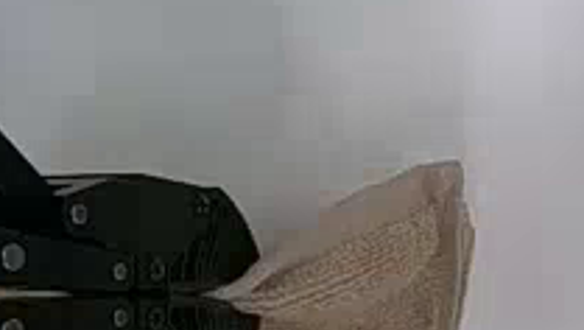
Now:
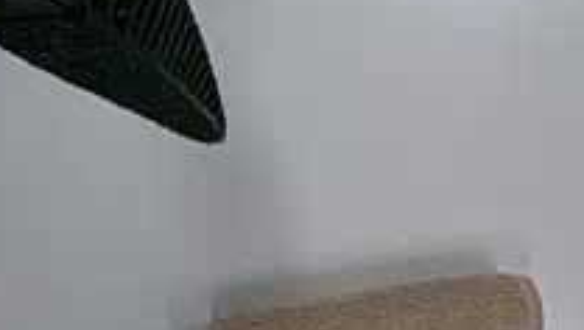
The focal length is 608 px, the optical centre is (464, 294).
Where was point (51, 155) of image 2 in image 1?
out of view
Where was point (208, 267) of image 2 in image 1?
out of view
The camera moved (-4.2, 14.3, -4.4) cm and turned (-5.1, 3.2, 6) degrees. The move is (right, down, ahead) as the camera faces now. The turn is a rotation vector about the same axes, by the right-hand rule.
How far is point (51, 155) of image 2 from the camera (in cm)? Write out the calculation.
In image 1: out of view, so can't triangulate
Depth by eye ≈ 22.5 cm
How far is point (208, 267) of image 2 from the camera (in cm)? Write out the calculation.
In image 1: out of view, so can't triangulate
Depth by eye ≈ 26.6 cm
